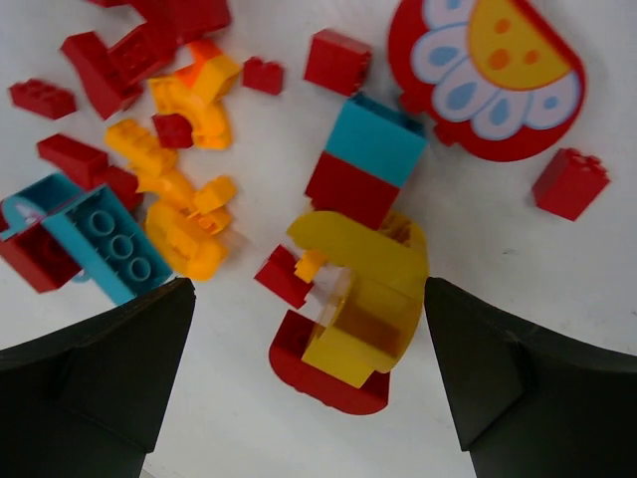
<question>For the point at (91,192) and the point at (173,18), whose distance to the camera is larger?
A. the point at (91,192)
B. the point at (173,18)</question>
<answer>A</answer>
<question>I need to know which of the point at (4,176) and the studded teal brick near (105,239) is farther from the camera.
A. the point at (4,176)
B. the studded teal brick near (105,239)</question>
<answer>A</answer>
<question>Can you tell me which is farther away, the point at (209,198) or the point at (136,377)?
A. the point at (209,198)
B. the point at (136,377)</question>
<answer>A</answer>
<question>How far away from the viewer does the point at (443,419) sit?
A. 27.2 centimeters
B. 44.7 centimeters</question>
<answer>A</answer>
<question>distance from camera to the point at (76,101)?
A. 20.0 centimeters
B. 10.4 centimeters
C. 74.3 centimeters
D. 38.6 centimeters</question>
<answer>A</answer>
